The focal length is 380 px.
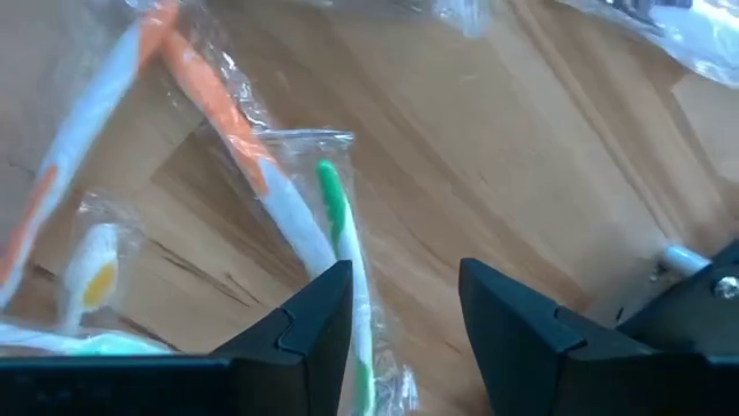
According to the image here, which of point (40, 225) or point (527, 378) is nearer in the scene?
point (527, 378)

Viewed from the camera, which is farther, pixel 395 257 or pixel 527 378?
pixel 395 257

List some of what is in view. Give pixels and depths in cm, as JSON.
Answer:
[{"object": "green-and-white wrapped brush", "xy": [343, 247], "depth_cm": 14.5}]

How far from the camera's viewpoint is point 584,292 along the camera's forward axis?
170 mm

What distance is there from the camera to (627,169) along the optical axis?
149 millimetres

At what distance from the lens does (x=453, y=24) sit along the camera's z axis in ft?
0.407

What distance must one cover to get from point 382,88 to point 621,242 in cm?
12.4

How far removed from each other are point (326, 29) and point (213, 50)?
0.121 feet

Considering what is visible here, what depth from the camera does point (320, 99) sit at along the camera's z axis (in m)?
0.128

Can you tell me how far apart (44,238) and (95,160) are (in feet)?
0.123

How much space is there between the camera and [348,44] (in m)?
0.123

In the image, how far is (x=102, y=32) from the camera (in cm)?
11.4

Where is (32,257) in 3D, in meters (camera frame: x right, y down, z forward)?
(-0.127, 0.018, 0.136)

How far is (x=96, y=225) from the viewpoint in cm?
13.5

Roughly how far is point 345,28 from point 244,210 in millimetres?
74

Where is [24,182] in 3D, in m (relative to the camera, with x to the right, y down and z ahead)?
(-0.121, -0.009, 0.127)

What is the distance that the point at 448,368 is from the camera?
0.577ft

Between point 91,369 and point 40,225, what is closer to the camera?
point 91,369
